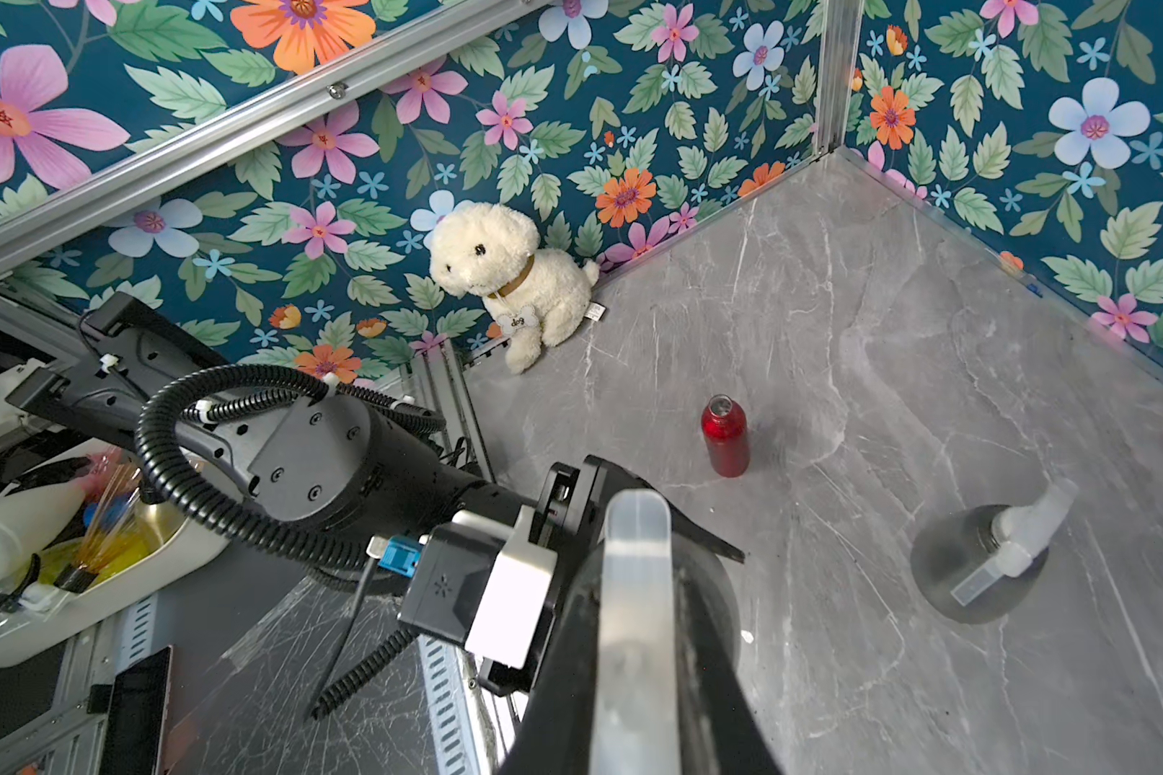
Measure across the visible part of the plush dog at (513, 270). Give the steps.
True size ~ 22.8 cm
Edges: (457, 205), (570, 337)
Size in the image = sqrt((570 - 457)**2 + (337 - 205)**2) = 174 px
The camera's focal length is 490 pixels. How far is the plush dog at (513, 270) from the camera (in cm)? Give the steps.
Depth = focal length * true size / size in the image = 490 * 22.8 / 174 = 64.2 cm
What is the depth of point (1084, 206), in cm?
53.6
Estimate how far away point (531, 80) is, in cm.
58.8
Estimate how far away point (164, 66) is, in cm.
43.6
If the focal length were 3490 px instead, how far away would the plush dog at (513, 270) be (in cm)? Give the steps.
Depth = focal length * true size / size in the image = 3490 * 22.8 / 174 = 457.3 cm
